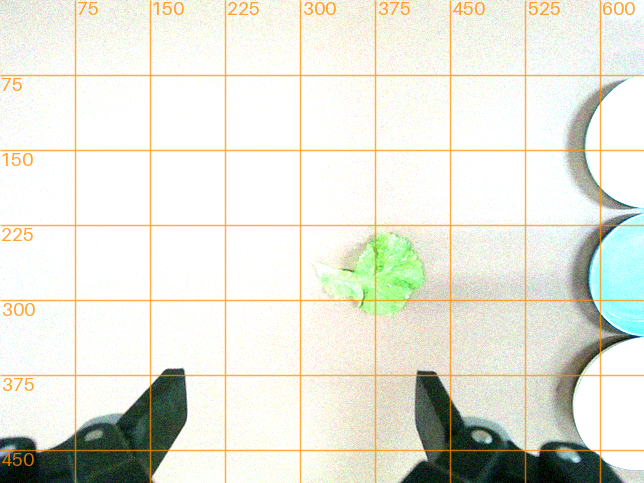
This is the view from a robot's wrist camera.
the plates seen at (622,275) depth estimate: 61.8 centimetres
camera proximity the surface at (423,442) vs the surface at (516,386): The surface at (423,442)
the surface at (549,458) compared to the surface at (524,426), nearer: The surface at (549,458)
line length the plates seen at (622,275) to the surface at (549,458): 66.9 centimetres
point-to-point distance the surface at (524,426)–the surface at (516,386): 7.3 centimetres
